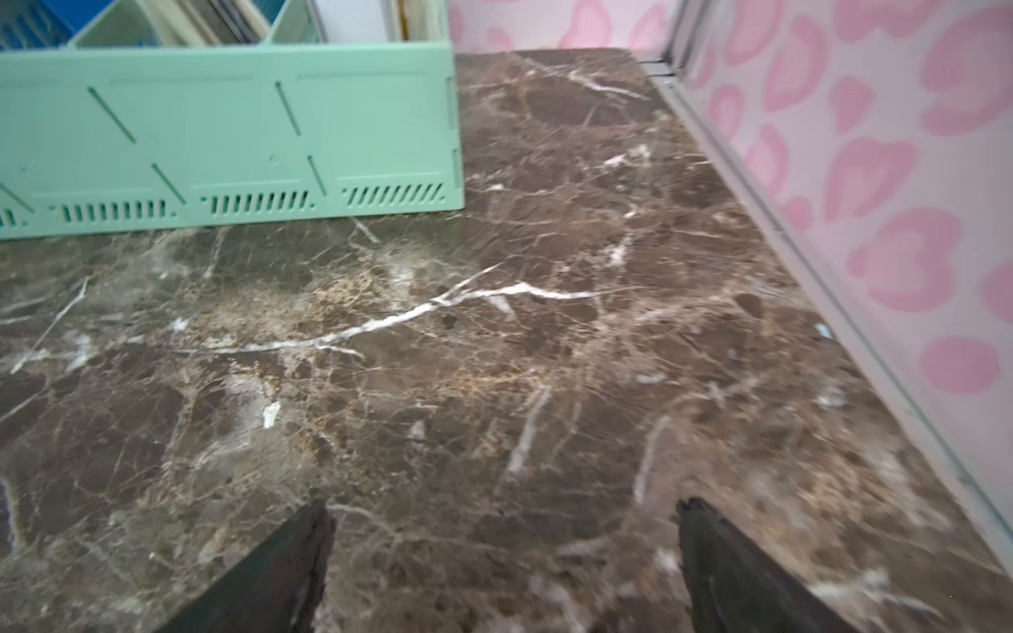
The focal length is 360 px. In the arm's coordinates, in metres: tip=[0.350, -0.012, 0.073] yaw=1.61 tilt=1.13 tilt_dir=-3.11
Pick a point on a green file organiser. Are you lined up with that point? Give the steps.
Green file organiser: at (229, 136)
Going straight down, the gripper lands at: (502, 549)
Gap right in the image ≈ -0.143 m
Gap up in the image ≈ 0.161 m
Image right, in the arm's axes = (cos(yaw), sin(yaw)) = (cos(1.61), sin(1.61)) = (-0.039, 0.999)
Image up, in the arm's axes = (-sin(yaw), cos(yaw)) = (-0.999, -0.039)
Move = gap right · image right + gap up · image up = -0.143 · (-0.039, 0.999) + 0.161 · (-0.999, -0.039) = (-0.155, -0.149) m
New position = tip + move = (0.350, -0.012) + (-0.155, -0.149) = (0.195, -0.161) m
Distance to move = √((-0.155)² + (-0.149)²) = 0.215 m
Lined up (within 0.02 m)? 0.215 ≥ 0.02, so no
